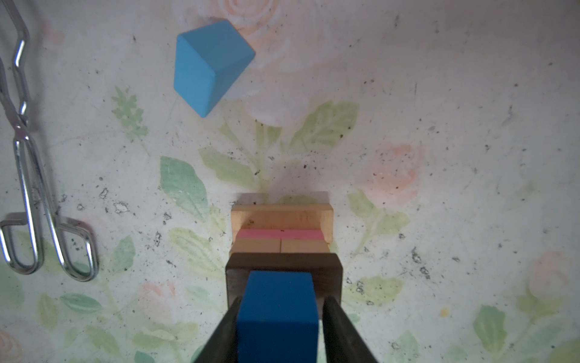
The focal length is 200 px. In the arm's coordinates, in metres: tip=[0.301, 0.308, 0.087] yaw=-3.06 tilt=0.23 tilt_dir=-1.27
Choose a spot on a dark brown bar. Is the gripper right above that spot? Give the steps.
Dark brown bar: pixel (329, 273)
Going straight down, the gripper lands at: (282, 308)
Gap right in the picture ≈ 0.023 m
Gap up in the picture ≈ 0.010 m
Picture right, in the arm's axes = (cos(yaw), sin(yaw)) = (cos(-3.06), sin(-3.06)) = (-0.997, -0.082)
Picture up, in the arm's axes = (-sin(yaw), cos(yaw)) = (0.082, -0.997)
Move = gap right * picture right + gap up * picture up = 0.023 * (-0.997, -0.082) + 0.010 * (0.082, -0.997) = (-0.022, -0.012) m
Target = tip + move = (0.301, 0.308) + (-0.022, -0.012) = (0.279, 0.296) m
Distance to move = sqrt((-0.022)^2 + (-0.012)^2) = 0.025 m
Lined up (within 0.02 m)? 0.025 >= 0.02, so no
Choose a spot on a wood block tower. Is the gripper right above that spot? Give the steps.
Wood block tower: pixel (282, 216)
Going straight down, the gripper lands at: (282, 308)
Gap right in the picture ≈ -0.002 m
Gap up in the picture ≈ 0.019 m
Picture right, in the arm's axes = (cos(yaw), sin(yaw)) = (cos(-3.06), sin(-3.06)) = (-0.997, -0.082)
Picture up, in the arm's axes = (-sin(yaw), cos(yaw)) = (0.082, -0.997)
Move = gap right * picture right + gap up * picture up = -0.002 * (-0.997, -0.082) + 0.019 * (0.082, -0.997) = (0.004, -0.019) m
Target = tip + move = (0.301, 0.308) + (0.004, -0.019) = (0.305, 0.289) m
Distance to move = sqrt(0.004^2 + (-0.019)^2) = 0.019 m
Lined up (within 0.02 m)? 0.019 < 0.02, so yes
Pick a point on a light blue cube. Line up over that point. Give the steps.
Light blue cube: pixel (207, 63)
Going straight down, the gripper lands at: (282, 308)
Gap right in the picture ≈ -0.044 m
Gap up in the picture ≈ 0.110 m
Picture right, in the arm's axes = (cos(yaw), sin(yaw)) = (cos(-3.06), sin(-3.06)) = (-0.997, -0.082)
Picture up, in the arm's axes = (-sin(yaw), cos(yaw)) = (0.082, -0.997)
Move = gap right * picture right + gap up * picture up = -0.044 * (-0.997, -0.082) + 0.110 * (0.082, -0.997) = (0.053, -0.106) m
Target = tip + move = (0.301, 0.308) + (0.053, -0.106) = (0.354, 0.202) m
Distance to move = sqrt(0.053^2 + (-0.106)^2) = 0.119 m
Lined up to begin with (within 0.02 m)? 0.119 >= 0.02, so no
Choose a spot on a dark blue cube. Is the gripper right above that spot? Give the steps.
Dark blue cube: pixel (278, 317)
Going straight down, the gripper lands at: (282, 308)
Gap right in the picture ≈ 0.000 m
Gap up in the picture ≈ 0.013 m (measured in the arm's xy plane; from this camera angle, the point appears below the landing spot)
Picture right, in the arm's axes = (cos(yaw), sin(yaw)) = (cos(-3.06), sin(-3.06)) = (-0.997, -0.082)
Picture up, in the arm's axes = (-sin(yaw), cos(yaw)) = (0.082, -0.997)
Move = gap right * picture right + gap up * picture up = 0.000 * (-0.997, -0.082) + 0.013 * (0.082, -0.997) = (0.001, -0.013) m
Target = tip + move = (0.301, 0.308) + (0.001, -0.013) = (0.302, 0.295) m
Distance to move = sqrt(0.001^2 + (-0.013)^2) = 0.013 m
Lined up (within 0.02 m)? 0.013 < 0.02, so yes
